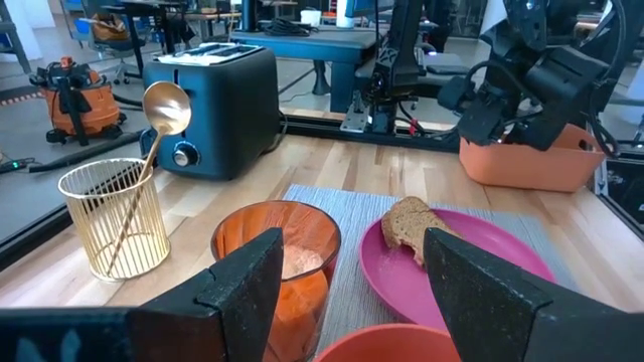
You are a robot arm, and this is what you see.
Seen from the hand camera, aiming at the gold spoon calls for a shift up.
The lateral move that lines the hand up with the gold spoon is 16.5 centimeters to the left.
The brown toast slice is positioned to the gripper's right.
